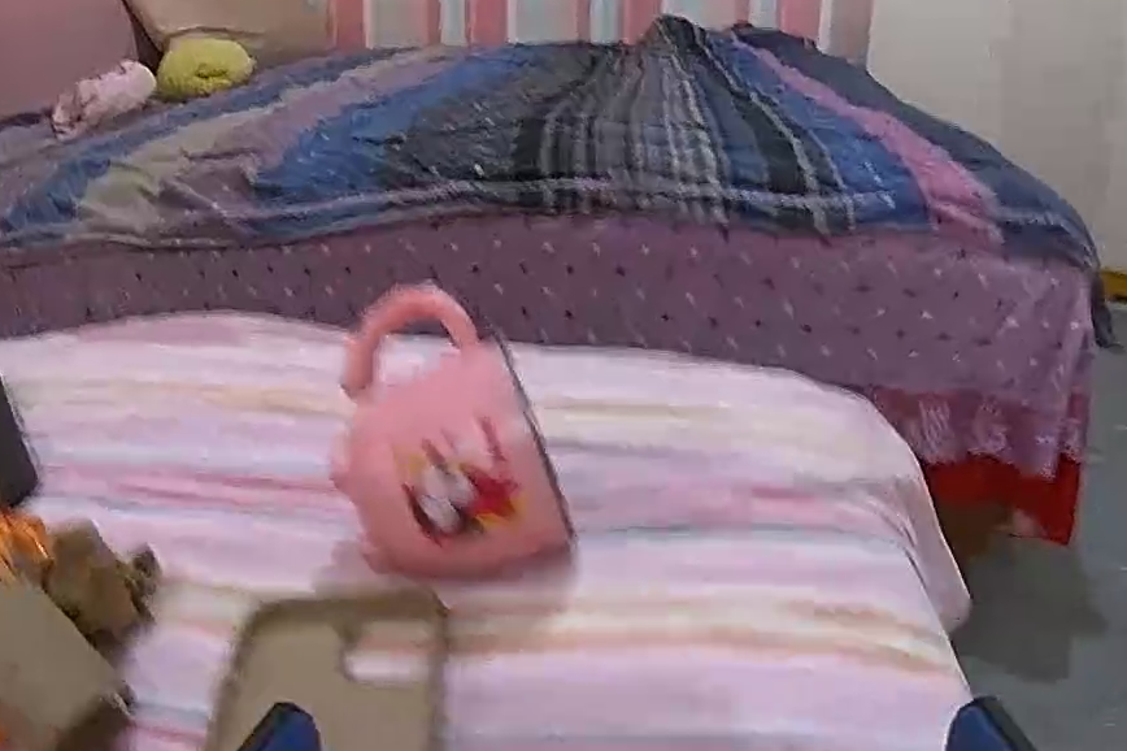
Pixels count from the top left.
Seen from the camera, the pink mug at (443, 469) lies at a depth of 25.7 centimetres.
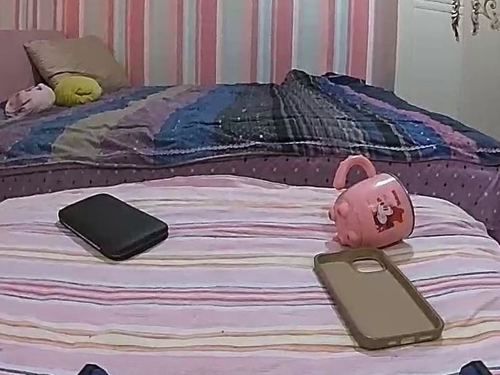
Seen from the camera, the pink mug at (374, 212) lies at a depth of 43.0 centimetres.
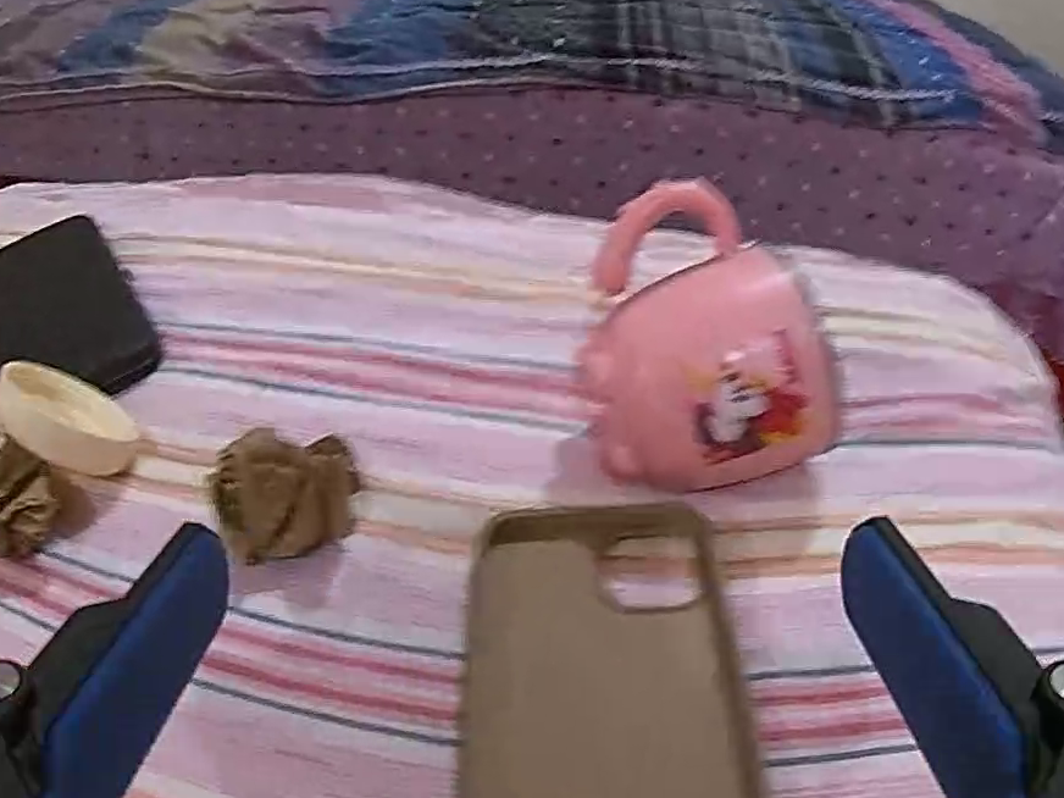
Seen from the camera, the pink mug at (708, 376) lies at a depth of 22.4 centimetres.
